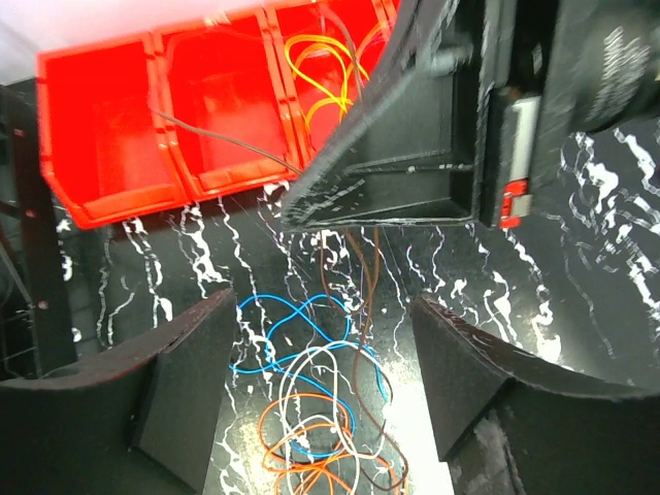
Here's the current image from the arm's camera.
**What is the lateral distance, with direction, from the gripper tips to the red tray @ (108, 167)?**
left: 255 mm

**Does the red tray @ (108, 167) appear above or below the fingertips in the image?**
above

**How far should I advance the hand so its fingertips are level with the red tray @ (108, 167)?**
approximately 286 mm

